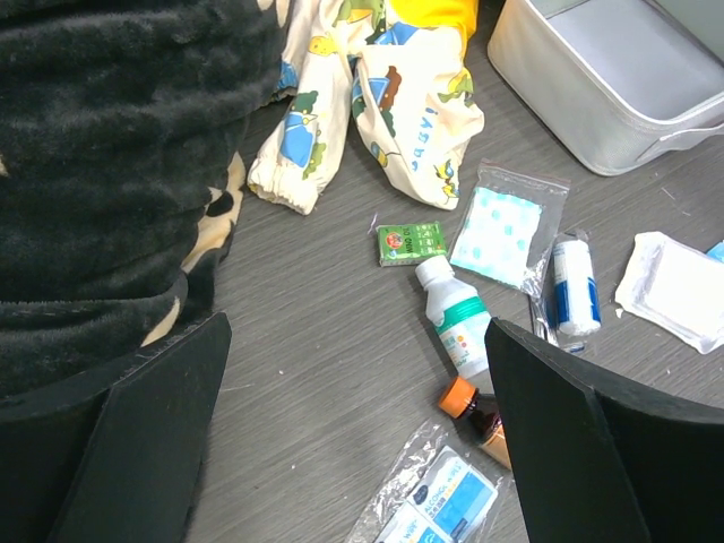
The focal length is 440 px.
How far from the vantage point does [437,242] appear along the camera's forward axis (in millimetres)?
396

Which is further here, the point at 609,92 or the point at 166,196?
the point at 609,92

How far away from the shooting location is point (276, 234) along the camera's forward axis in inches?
16.12

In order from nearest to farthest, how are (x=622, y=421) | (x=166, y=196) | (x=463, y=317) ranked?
(x=622, y=421), (x=166, y=196), (x=463, y=317)

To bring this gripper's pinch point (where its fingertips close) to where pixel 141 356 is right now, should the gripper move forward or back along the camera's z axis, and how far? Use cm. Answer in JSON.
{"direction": "back", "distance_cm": 4.8}

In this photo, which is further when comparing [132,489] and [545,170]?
[545,170]

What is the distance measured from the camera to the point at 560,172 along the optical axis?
45.6 cm

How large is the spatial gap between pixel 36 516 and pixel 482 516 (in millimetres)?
330

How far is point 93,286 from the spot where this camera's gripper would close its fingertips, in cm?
17.2

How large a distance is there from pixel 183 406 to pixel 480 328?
0.268 m

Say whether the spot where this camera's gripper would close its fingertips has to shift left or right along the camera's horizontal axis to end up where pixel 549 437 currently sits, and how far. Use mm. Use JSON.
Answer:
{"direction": "right", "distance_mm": 44}

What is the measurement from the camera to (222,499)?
1.070ft

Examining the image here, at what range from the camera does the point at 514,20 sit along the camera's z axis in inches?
17.53

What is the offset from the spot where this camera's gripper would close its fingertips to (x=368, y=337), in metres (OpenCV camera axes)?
(0.007, 0.038, 0.229)

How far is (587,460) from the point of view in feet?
0.270

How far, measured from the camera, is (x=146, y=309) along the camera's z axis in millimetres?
259

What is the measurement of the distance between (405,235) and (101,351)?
25.2 centimetres

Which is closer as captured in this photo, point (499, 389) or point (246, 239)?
point (499, 389)

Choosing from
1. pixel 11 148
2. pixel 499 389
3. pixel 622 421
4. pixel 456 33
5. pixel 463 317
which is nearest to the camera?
pixel 622 421

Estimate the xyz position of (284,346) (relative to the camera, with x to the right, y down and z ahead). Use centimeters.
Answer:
(-6.5, 6.2, 37.1)

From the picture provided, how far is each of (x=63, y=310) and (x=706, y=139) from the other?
0.613 metres

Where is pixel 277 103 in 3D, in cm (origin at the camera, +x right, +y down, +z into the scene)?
(-8.8, -17.7, 46.1)

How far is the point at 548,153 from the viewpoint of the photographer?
464 mm

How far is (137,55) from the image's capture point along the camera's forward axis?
0.238 metres

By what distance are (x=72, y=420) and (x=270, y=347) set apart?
12.05 inches

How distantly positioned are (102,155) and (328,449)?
0.834 ft

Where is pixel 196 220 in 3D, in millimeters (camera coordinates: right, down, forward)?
(-123, -39, 326)
